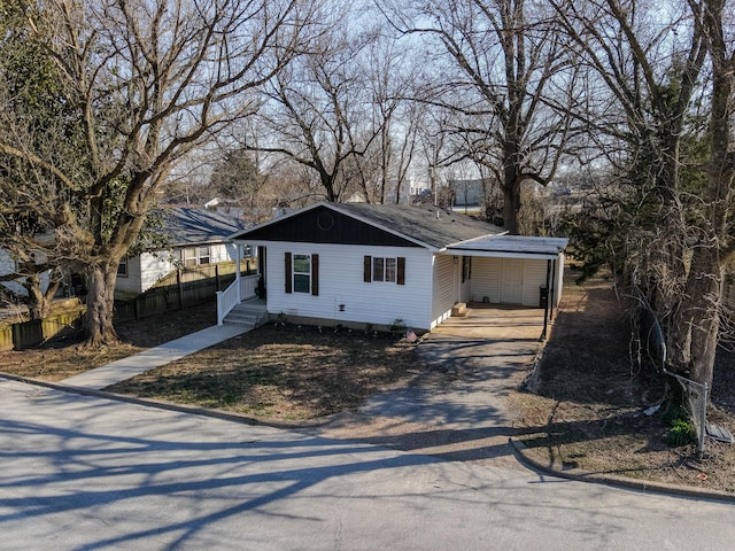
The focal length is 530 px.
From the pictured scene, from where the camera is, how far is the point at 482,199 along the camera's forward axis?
46.0 metres

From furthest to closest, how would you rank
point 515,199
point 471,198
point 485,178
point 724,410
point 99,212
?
point 471,198
point 485,178
point 515,199
point 99,212
point 724,410

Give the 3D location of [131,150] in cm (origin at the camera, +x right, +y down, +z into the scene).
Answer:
(-595, -314, 1327)

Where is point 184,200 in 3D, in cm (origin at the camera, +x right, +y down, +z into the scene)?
(-1758, -722, 5047)

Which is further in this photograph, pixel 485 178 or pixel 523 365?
pixel 485 178

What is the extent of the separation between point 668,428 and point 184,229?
20.9 metres

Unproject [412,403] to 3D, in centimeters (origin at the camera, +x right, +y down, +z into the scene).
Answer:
(87, 246, 1011)

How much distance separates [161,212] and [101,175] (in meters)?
5.26

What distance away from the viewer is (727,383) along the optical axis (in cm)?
1020

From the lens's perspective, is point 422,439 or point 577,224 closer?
point 422,439

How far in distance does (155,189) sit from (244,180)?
26370 mm

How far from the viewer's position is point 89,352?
47.1ft

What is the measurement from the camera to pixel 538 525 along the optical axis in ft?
20.1

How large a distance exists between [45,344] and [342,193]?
21.9m

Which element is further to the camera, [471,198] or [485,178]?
[471,198]

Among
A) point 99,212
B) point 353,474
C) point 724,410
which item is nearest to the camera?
point 353,474

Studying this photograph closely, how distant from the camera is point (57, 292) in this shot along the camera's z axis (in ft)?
72.4

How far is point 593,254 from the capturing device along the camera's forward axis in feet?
43.2

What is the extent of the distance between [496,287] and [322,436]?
13.0m

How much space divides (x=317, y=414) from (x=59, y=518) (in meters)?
4.31

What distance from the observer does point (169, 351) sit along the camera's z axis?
14422mm

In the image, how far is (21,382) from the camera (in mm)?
12172

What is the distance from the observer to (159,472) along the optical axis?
24.6 feet
